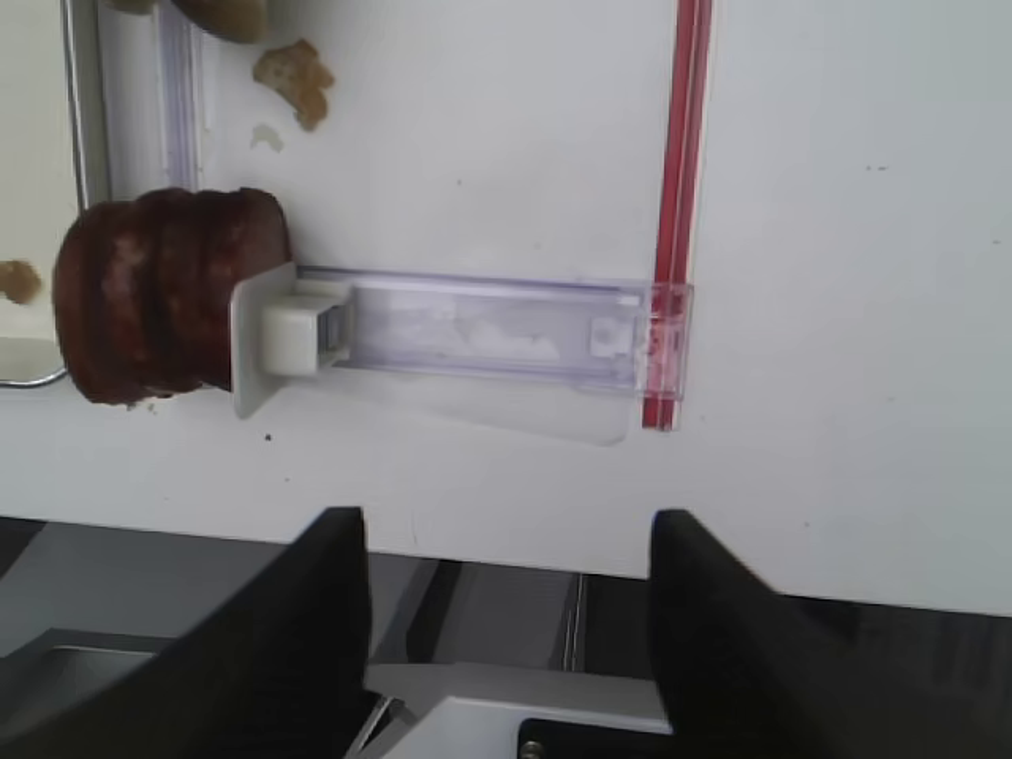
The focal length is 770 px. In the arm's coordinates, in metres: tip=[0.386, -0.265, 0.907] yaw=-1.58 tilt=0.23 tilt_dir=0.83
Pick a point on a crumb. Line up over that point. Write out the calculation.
Crumb: at (293, 71)
Going straight down, the gripper lands at: (579, 357)
Gap right in the image ≈ -0.094 m
Gap up in the image ≈ 0.091 m
Image right, in the arm's axes = (cos(yaw), sin(yaw)) = (cos(-1.58), sin(-1.58)) = (-0.009, -1.000)
Image up, in the arm's axes = (-sin(yaw), cos(yaw)) = (1.000, -0.009)
Move = gap right × image right + gap up × image up = -0.094 × (-0.009, -1.000) + 0.091 × (1.000, -0.009) = (0.092, 0.093) m
Target = tip + move = (0.386, -0.265) + (0.092, 0.093) = (0.478, -0.172) m
Length of the move = √(0.092² + 0.093²) = 0.131 m
Already lined up (within 0.02 m)? 0.131 ≥ 0.02, so no
